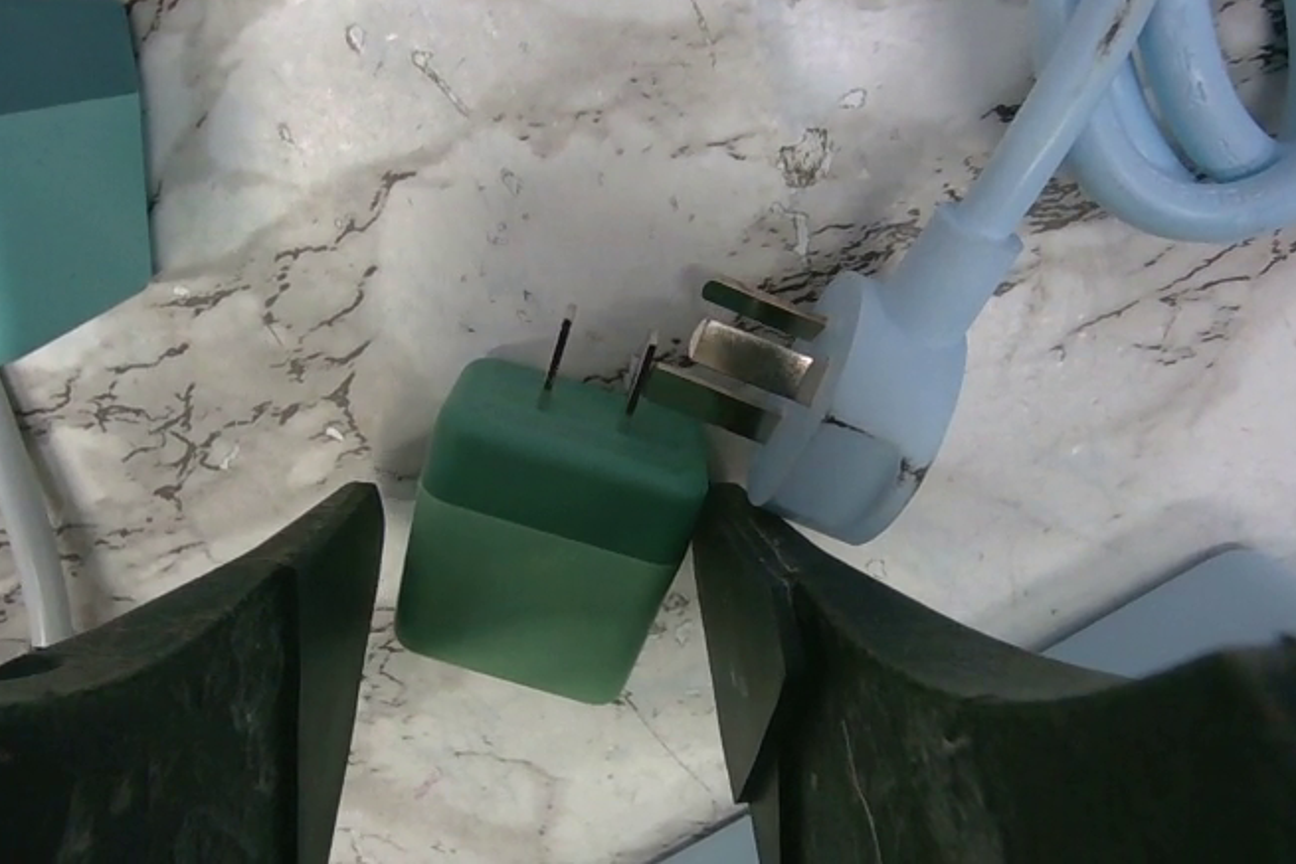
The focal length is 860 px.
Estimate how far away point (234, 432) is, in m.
0.155
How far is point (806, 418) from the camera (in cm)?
11.5
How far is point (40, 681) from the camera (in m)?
0.068
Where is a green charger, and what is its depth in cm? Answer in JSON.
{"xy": [562, 479], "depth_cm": 12.5}
